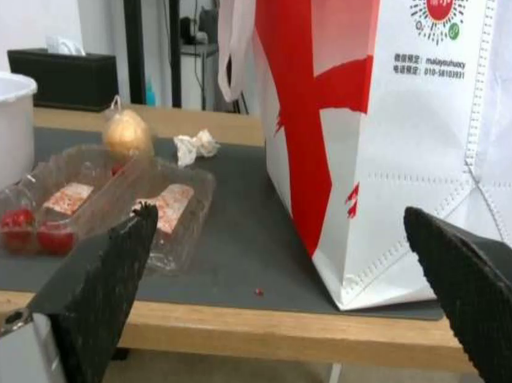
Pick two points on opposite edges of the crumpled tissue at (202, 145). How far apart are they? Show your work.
Physical span ~ 8.1 cm
Edges: (176, 152), (218, 142)
Span in the image = sqrt((218 - 176)**2 + (152 - 142)**2) = 43 px
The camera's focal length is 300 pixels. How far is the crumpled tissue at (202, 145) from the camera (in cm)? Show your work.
Depth = focal length * physical span / span in the image = 300 * 8.1 / 43 = 56.5 cm
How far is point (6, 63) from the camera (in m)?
0.805
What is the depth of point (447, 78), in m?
0.220
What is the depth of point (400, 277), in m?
0.270
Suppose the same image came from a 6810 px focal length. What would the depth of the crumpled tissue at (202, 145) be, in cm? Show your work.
Depth = focal length * physical span / span in the image = 6810 * 8.1 / 43 = 1282.8 cm
